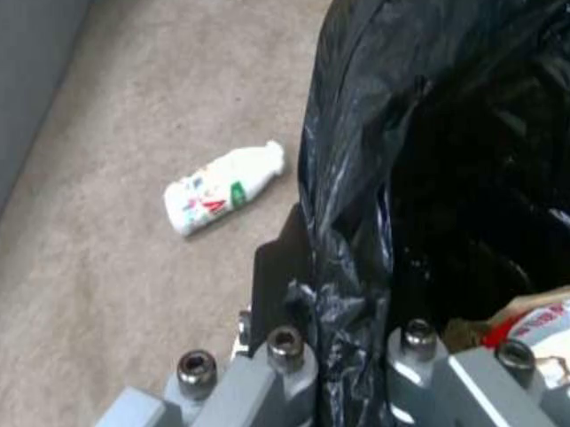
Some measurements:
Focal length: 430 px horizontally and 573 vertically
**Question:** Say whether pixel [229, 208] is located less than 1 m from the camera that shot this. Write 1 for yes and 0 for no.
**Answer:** 1

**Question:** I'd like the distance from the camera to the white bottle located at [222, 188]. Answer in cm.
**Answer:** 50.5 cm

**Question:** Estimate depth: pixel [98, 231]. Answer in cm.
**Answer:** 55.7 cm

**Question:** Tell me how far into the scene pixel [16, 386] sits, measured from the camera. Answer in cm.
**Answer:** 47.0 cm

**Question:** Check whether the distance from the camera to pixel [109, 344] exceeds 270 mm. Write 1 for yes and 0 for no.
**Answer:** 1

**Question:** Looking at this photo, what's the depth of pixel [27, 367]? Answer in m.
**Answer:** 0.480 m

